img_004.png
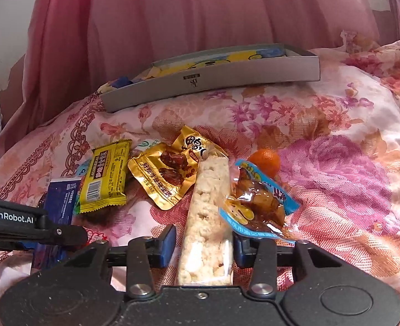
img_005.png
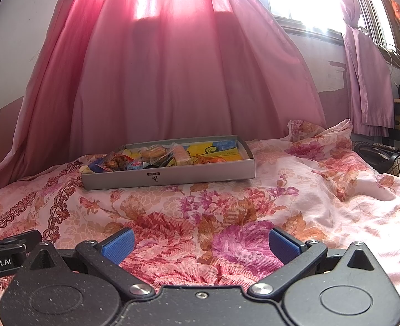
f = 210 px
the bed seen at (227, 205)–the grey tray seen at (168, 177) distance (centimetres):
11.6
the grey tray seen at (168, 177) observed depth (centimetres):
36.9
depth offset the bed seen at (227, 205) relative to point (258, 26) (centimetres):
-17.6
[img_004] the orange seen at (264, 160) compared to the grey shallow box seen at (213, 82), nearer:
orange
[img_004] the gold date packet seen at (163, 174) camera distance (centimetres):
20.3
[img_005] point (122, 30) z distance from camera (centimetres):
60.9
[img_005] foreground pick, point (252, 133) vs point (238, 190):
point (238, 190)
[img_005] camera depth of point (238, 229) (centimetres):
30.6
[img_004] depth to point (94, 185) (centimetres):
19.6
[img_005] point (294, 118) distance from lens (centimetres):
54.4
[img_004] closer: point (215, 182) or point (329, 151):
point (215, 182)
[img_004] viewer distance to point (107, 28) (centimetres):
47.3
